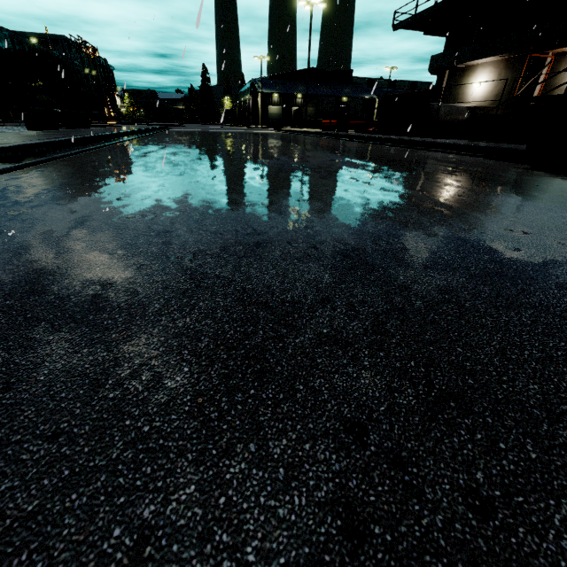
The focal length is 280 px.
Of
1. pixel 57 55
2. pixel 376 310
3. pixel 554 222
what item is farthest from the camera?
pixel 57 55

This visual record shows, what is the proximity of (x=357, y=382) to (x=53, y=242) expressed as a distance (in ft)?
6.84

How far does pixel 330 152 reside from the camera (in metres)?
8.48

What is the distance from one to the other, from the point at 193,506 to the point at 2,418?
0.61 m

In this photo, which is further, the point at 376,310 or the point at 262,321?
the point at 376,310

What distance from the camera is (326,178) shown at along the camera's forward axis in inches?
172

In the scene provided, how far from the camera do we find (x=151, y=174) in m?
4.28

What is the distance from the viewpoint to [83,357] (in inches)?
38.4

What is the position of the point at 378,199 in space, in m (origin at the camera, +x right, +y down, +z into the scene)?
(1.07, -0.94, 3.18)

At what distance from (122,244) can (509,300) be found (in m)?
2.24

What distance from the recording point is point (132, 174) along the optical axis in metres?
4.24

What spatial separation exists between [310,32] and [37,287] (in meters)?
34.1

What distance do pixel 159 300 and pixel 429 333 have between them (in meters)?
1.17

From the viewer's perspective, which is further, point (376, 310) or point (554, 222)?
point (554, 222)

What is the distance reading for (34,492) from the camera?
0.62 m

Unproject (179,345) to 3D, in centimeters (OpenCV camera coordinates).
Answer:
(-38, 23, 104)

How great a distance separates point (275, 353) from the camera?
3.32 ft

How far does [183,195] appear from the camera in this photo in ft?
10.3

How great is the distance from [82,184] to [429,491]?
172 inches

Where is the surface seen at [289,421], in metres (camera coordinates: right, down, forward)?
(0.02, 0.38, 0.78)

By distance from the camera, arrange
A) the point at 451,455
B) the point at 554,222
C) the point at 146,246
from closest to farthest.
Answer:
the point at 451,455 → the point at 146,246 → the point at 554,222

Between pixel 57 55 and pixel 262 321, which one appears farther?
pixel 57 55

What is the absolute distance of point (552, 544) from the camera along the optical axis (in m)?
0.56
